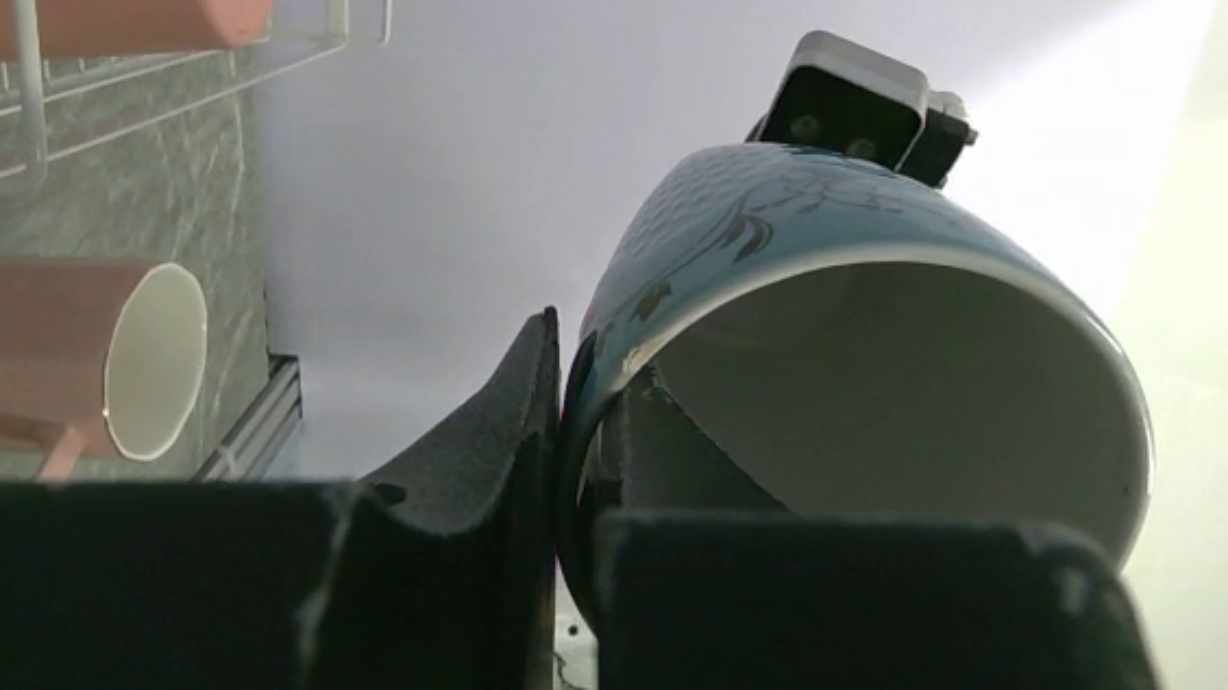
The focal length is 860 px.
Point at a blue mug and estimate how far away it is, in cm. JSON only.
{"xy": [861, 340], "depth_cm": 18.3}
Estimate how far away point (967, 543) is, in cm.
3.2
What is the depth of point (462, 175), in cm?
80.2
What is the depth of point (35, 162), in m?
0.22
